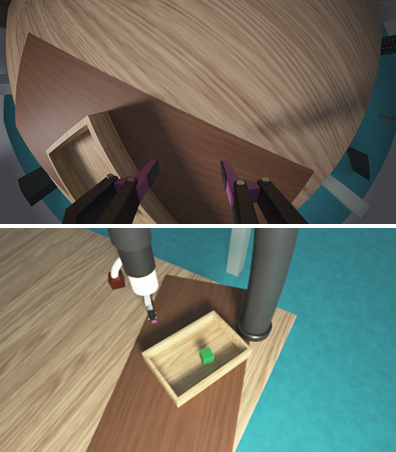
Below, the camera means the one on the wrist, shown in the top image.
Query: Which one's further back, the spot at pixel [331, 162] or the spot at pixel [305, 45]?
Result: The spot at pixel [331, 162].
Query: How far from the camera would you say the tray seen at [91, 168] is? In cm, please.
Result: ~15.8 centimetres.
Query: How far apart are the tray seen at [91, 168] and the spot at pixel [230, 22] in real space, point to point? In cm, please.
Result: ~26.1 centimetres.
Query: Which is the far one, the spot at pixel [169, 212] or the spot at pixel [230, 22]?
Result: The spot at pixel [169, 212].
